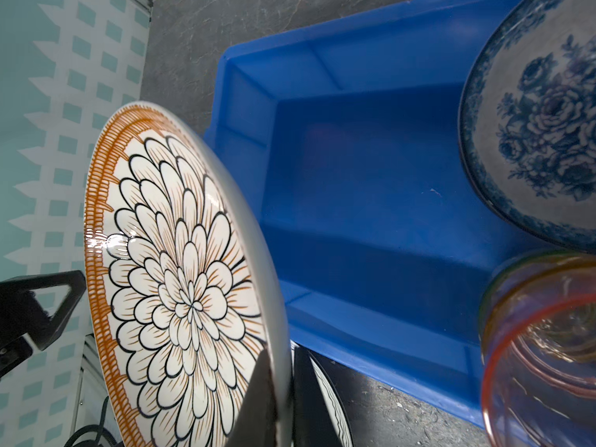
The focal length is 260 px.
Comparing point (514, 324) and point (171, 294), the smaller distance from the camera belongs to point (514, 324).
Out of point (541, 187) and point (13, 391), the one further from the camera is point (13, 391).
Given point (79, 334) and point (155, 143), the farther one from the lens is point (79, 334).
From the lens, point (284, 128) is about 336 millimetres away.
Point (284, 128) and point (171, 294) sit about 236 millimetres from each other.
